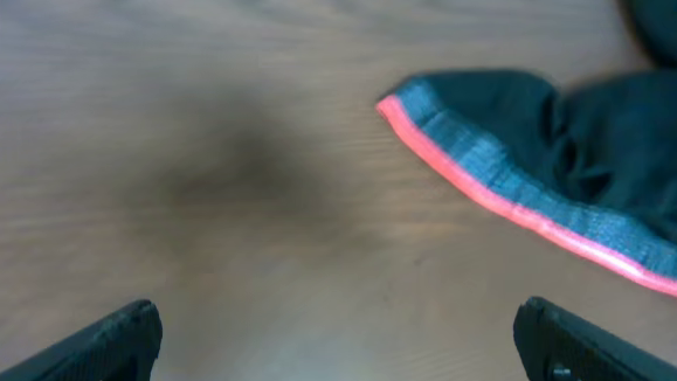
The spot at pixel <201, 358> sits 23.8 cm from the camera.
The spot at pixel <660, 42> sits 46.3 cm from the camera.
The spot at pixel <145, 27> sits 31.2 cm from the camera.
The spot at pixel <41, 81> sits 27.5 cm from the camera.
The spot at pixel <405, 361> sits 26.7 cm from the camera.
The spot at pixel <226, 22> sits 33.3 cm from the camera.
